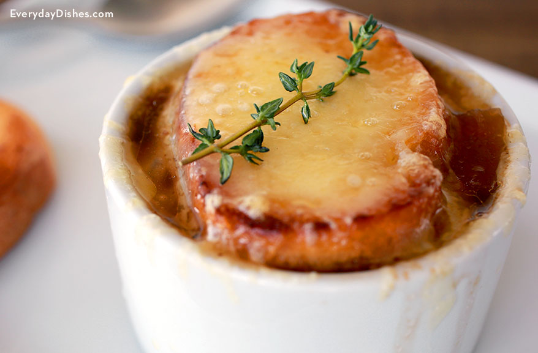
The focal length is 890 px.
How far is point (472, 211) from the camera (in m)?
0.199
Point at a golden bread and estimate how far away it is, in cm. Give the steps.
Location: (320, 160)
Edges: (197, 57), (434, 237)
Size in pixels = sqrt((434 - 197)^2 + (237 - 57)^2) = 298 px
True size ≈ 6.6 cm
Depth = focal length * true size / size in pixels = 890 * 6.6 / 298 = 19.7 cm
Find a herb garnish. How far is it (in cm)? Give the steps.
Location: (277, 106)
Edges: (182, 163), (380, 27)
Size in pixels = sqrt((380 - 182)^2 + (163 - 27)^2) = 240 px
True size ≈ 5.3 cm
Depth = focal length * true size / size in pixels = 890 * 5.3 / 240 = 19.7 cm
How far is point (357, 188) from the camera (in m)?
0.188
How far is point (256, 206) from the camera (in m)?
0.184
